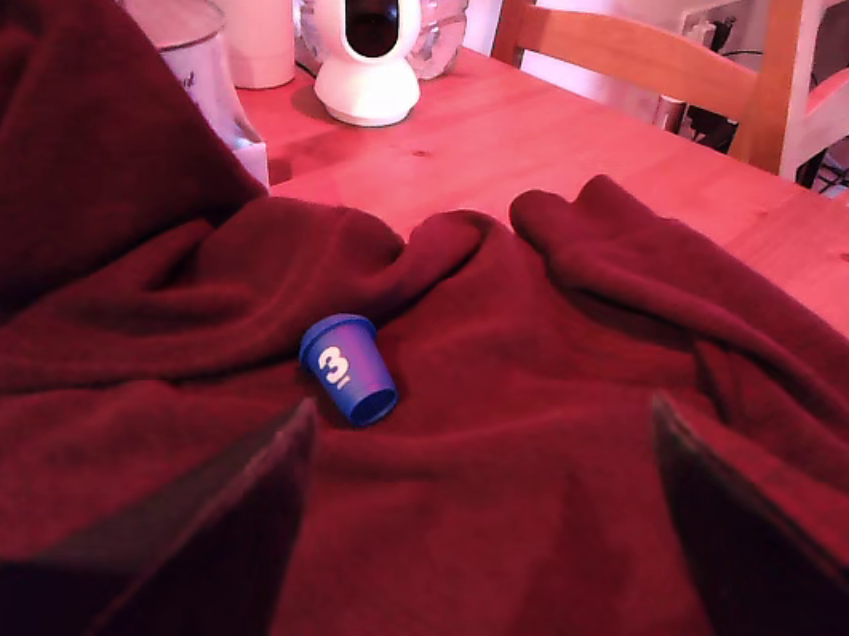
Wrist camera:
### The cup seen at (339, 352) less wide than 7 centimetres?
yes

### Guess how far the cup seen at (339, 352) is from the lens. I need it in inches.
12.3 inches or so.

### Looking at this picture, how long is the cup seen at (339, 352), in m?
around 0.051 metres

